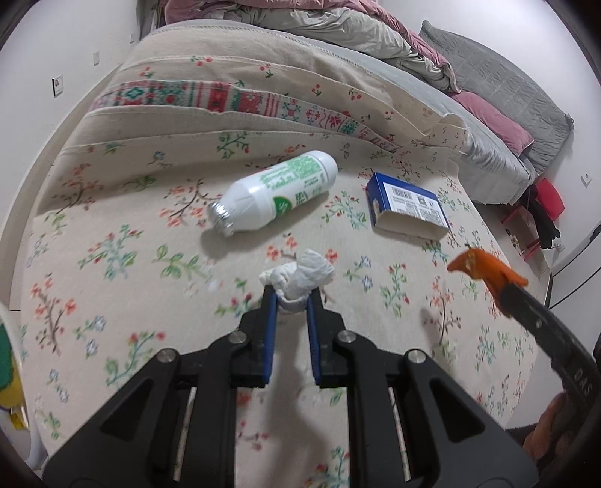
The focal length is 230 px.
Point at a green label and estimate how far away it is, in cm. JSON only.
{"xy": [280, 190], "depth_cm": 15.9}
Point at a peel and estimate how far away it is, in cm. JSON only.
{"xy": [485, 268], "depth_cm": 11.8}
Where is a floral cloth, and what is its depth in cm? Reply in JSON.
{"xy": [132, 233], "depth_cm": 14.4}
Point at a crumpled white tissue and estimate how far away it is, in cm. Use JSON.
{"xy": [301, 276], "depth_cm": 10.9}
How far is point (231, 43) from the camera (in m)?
0.14
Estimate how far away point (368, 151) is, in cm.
26.4
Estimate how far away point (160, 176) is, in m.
0.17
